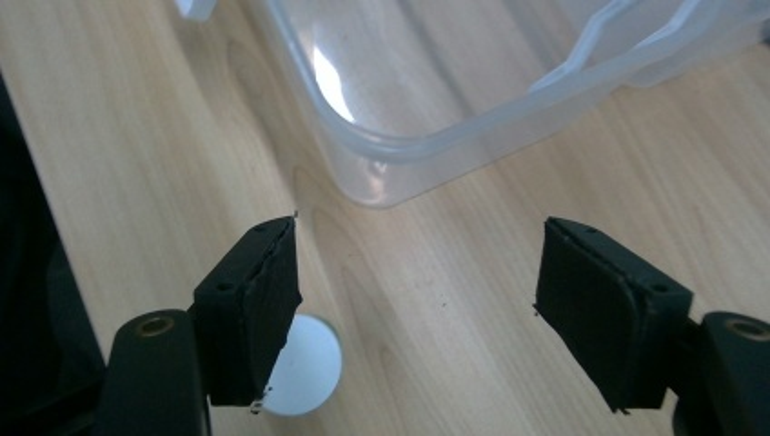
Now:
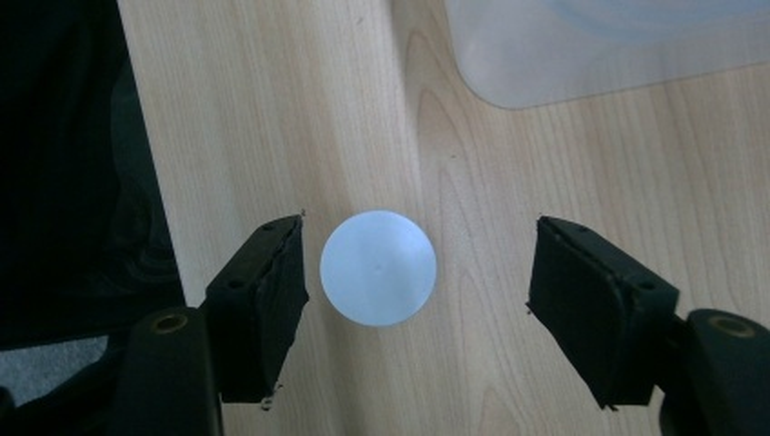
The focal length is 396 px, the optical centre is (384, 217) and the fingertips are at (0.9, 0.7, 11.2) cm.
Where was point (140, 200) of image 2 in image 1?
[82, 360]
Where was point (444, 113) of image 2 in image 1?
[334, 223]
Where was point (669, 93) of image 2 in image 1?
[500, 168]
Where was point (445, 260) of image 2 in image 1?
[365, 342]
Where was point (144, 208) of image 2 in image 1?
[85, 364]
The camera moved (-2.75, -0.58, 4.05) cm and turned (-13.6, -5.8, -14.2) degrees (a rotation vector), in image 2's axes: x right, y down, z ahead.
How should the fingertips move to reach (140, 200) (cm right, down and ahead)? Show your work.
Match in image 1: (82, 360)
Lens distortion: small
Without the rotation = (82, 360) rotated by (13.6, 5.8, 14.2) degrees = (137, 191)
Shift in y = 191 - 200 = -9 px, too small to triangulate
Depth by eye ~ 27.9 cm
Right of the camera = (x - centre x) * depth / focal length = (140 - 384) * 27.9 / 396 = -17.2 cm
Down from the camera = (y - centre y) * depth / focal length = (200 - 217) * 27.9 / 396 = -1.2 cm
Offset = (right, down, depth) - fingertips = (-17.2, -1.2, 27.9) - (0.9, 0.7, 11.2) = (-18.1, -1.9, 16.7) cm
Would closing now pinch that exact spot? no
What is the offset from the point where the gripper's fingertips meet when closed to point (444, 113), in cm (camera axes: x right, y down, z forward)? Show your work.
Match in image 1: (334, 223)
Lens distortion: small
Without the rotation = (334, 223) rotated by (13.6, 5.8, 14.2) degrees = (385, 121)
Shift in x = 385 - 444 = -59 px
Pixels from centre = 385 - 384 = 1 px
Depth = (focal length * move right - pixels from centre * move ahead) / shift = (396 * (-2.75) - 1 * 4.05) / (-59) = (-1089 - 4.05) / (-59) = -1093.05 / (-59) = 18.5 cm
Right of the camera = (x - centre x) * depth / focal length = (444 - 384) * 18.5 / 396 = 2.8 cm
Down from the camera = (y - centre y) * depth / focal length = (113 - 217) * 18.5 / 396 = -4.9 cm
Offset = (right, down, depth) - fingertips = (2.8, -4.9, 18.5) - (0.9, 0.7, 11.2) = (1.9, -5.6, 7.3) cm
Would closing now pinch that exact spot? no
